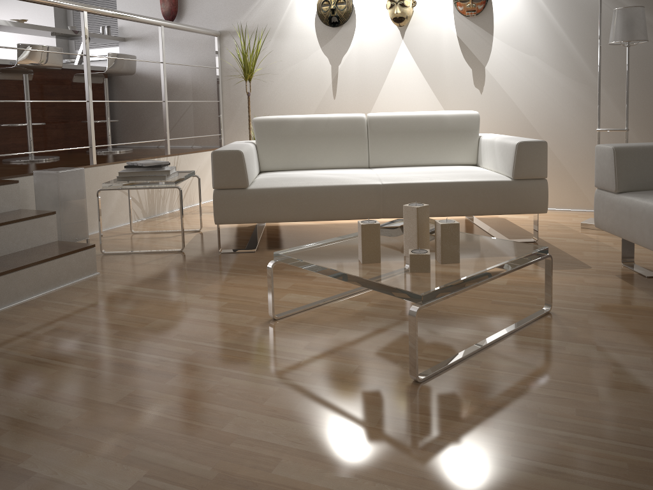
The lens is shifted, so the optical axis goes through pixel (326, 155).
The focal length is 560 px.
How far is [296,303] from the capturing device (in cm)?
224

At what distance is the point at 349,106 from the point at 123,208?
75.2 inches

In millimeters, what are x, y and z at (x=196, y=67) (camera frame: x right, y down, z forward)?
(-1202, -808, 5148)

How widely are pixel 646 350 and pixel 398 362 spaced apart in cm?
77

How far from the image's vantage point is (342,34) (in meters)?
4.56

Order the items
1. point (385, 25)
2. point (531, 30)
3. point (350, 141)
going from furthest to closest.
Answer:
1. point (385, 25)
2. point (531, 30)
3. point (350, 141)

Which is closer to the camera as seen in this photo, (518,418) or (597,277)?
(518,418)

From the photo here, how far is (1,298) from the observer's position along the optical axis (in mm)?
2272

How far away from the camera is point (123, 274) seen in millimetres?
2727

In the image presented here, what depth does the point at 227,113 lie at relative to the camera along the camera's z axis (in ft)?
16.6

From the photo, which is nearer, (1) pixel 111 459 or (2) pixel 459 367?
(1) pixel 111 459

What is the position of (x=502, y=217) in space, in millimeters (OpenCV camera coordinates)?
(1198, 425, 3809)

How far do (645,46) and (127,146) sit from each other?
453cm

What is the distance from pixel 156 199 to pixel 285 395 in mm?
2982

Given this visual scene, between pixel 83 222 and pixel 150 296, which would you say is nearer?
pixel 150 296

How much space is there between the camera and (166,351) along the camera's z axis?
182cm

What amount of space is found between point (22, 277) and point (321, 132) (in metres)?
1.84

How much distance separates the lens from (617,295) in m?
2.23

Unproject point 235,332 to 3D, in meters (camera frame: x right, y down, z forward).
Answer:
(-0.32, 0.62, 1.97)

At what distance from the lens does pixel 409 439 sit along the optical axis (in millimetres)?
1304

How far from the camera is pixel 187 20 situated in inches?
202

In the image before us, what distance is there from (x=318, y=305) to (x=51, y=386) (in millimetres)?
969

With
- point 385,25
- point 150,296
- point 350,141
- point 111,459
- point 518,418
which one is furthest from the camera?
point 385,25
